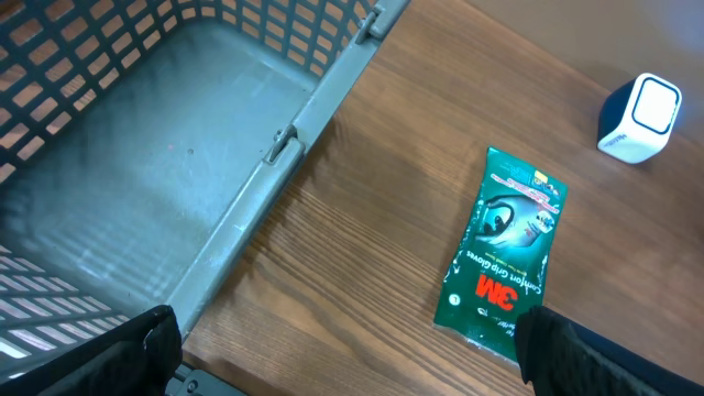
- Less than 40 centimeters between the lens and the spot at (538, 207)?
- no
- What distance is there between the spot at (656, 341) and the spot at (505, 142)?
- Around 36.3 centimeters.
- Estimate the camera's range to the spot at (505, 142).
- That's 57.7 centimeters.
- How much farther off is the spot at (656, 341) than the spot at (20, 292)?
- Close to 24.9 centimeters.
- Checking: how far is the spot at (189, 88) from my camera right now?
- Estimated at 46.0 centimeters.
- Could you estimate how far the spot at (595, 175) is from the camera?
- 60.0 centimeters.
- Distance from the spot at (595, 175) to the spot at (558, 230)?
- Somewhere around 14.3 centimeters.
